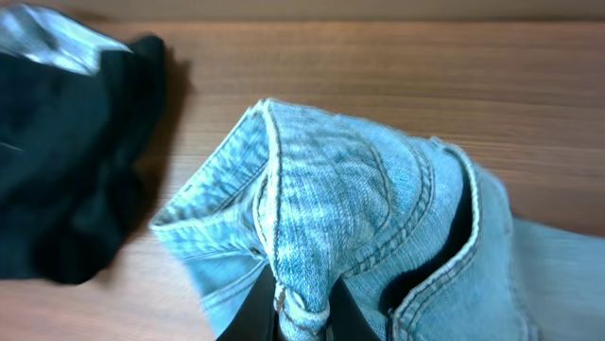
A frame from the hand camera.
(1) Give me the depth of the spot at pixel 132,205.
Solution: About 11.5in
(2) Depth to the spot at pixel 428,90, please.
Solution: About 12.2in
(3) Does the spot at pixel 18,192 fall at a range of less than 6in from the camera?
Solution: No
